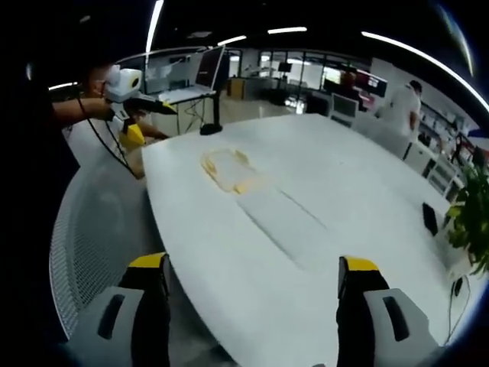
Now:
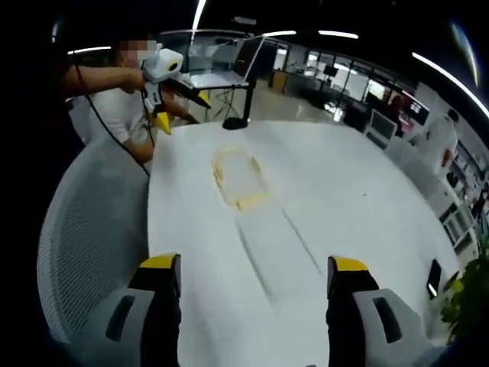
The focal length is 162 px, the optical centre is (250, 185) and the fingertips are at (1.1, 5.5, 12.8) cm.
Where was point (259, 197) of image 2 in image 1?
[253, 181]
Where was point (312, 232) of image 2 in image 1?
[308, 200]
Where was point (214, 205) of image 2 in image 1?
[214, 194]
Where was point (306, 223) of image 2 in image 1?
[300, 194]
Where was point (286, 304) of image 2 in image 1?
[305, 259]
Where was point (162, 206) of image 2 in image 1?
[165, 204]
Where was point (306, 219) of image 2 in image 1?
[300, 191]
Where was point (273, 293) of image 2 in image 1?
[290, 252]
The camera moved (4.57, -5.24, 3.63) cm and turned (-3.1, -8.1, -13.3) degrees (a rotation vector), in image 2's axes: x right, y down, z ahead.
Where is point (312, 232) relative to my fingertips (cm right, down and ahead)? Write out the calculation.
Same point in image 1: (308, 200)
Lens distortion: too large to triangulate
Depth by eye ~ 31.2 cm
Right of the camera ~ 12.8 cm
Down from the camera ~ 9.8 cm
From the fingertips = (right, down, depth) - fingertips = (12.8, 9.8, 31.2) - (1.1, 5.5, 12.8) = (11.7, 4.3, 18.4) cm
If I closed now, would that point be between the fingertips? no
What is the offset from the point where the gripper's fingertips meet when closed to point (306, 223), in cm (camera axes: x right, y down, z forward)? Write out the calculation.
Same point in image 1: (300, 194)
Lens distortion: too large to triangulate
Depth by eye ~ 32.6 cm
Right of the camera ~ 11.7 cm
Down from the camera ~ 8.1 cm
From the fingertips = (right, down, depth) - fingertips = (11.7, 8.1, 32.6) - (1.1, 5.5, 12.8) = (10.6, 2.6, 19.8) cm
If I closed now, would that point be between the fingertips? no
